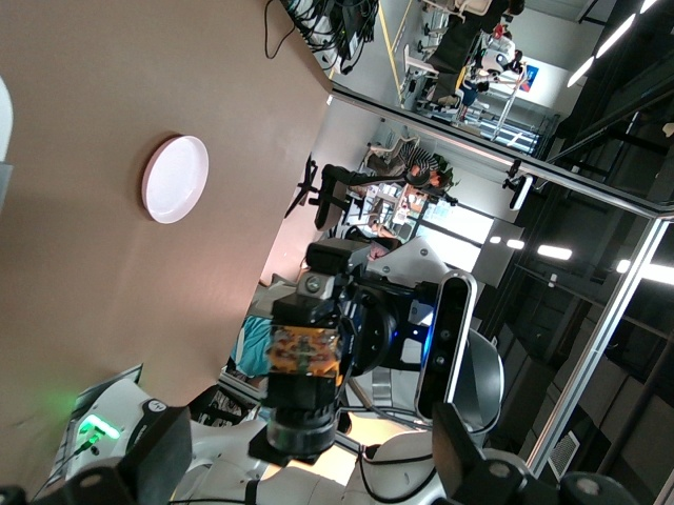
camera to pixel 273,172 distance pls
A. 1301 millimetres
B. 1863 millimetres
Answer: A
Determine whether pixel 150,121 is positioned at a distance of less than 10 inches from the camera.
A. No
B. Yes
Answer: A
